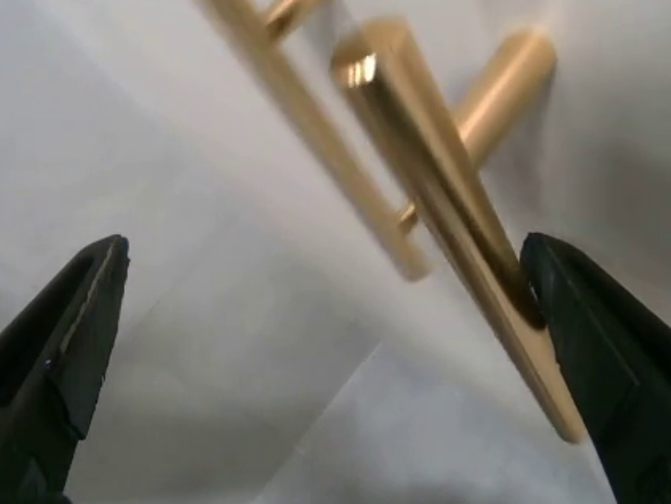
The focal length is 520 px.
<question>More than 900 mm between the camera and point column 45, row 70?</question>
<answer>no</answer>
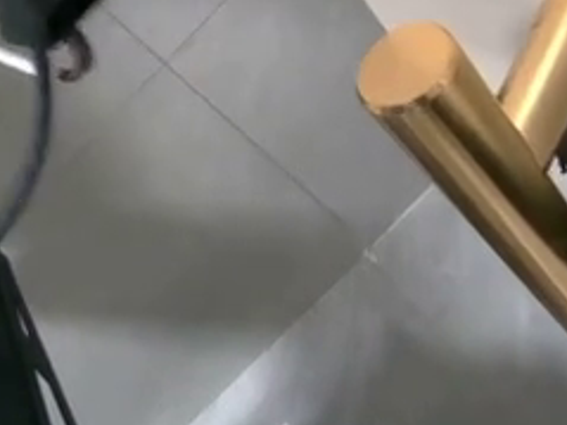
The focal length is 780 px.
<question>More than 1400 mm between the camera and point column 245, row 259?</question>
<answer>no</answer>
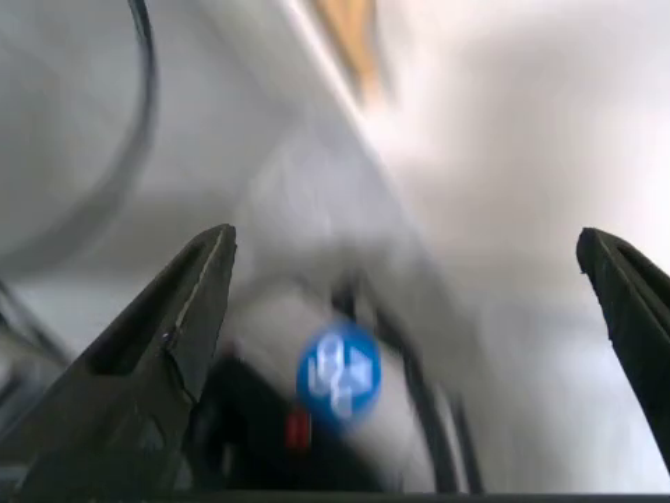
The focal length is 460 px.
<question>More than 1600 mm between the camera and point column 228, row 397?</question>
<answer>no</answer>
